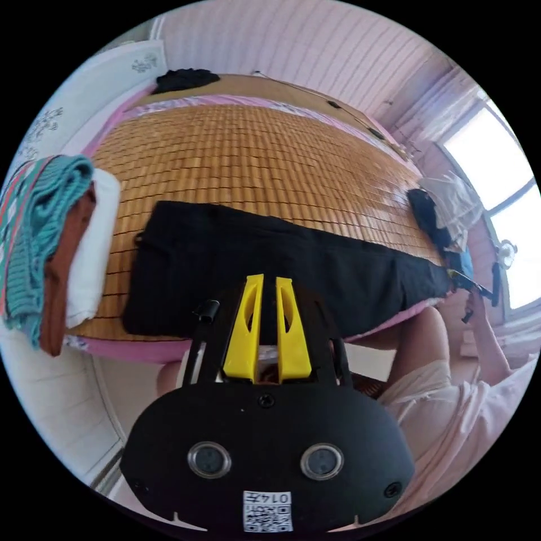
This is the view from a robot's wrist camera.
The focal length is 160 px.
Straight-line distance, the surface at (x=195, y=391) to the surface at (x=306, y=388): 4.2 cm.
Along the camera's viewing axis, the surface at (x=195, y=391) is 4.7 cm out.
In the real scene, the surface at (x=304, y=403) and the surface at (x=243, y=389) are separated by 2.3 cm, point to point.
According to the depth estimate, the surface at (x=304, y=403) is 4.5 cm from the camera.
